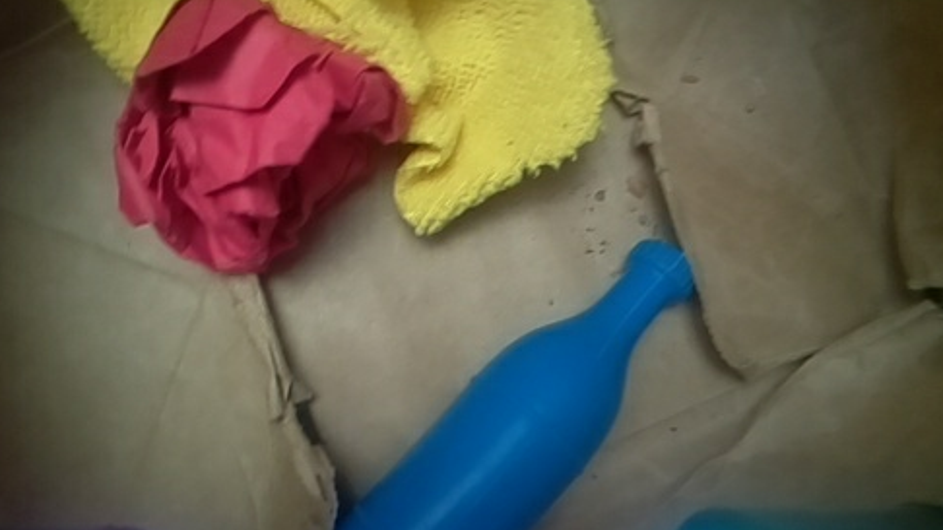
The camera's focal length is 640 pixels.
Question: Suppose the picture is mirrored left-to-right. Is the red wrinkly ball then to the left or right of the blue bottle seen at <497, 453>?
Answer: Right

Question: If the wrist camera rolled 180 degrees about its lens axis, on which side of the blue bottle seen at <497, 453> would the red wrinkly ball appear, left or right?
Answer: Right

